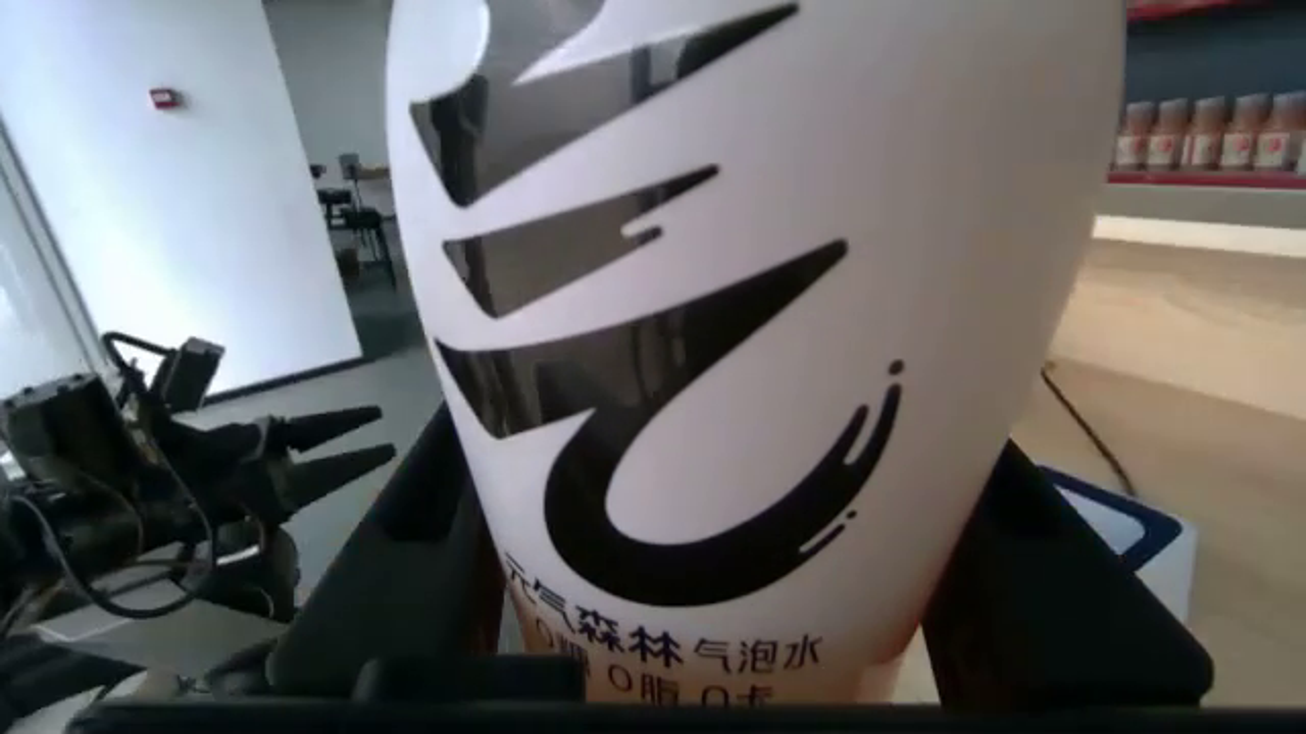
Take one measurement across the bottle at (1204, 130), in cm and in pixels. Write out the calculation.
Actual size ≈ 19.7 cm
Opposite edges: (1198, 171), (1210, 98)
Size in the image = √((1210 - 1198)² + (171 - 98)²) = 74 px
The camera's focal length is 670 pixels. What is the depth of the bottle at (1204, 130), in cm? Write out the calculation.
Distance = focal length · actual size / size in the image = 670 · 19.7 / 74 = 178.4 cm
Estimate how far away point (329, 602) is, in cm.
7.1
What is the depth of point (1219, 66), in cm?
183.5
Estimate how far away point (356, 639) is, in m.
0.067
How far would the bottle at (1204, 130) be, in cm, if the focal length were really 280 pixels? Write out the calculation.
Distance = focal length · actual size / size in the image = 280 · 19.7 / 74 = 74.5 cm
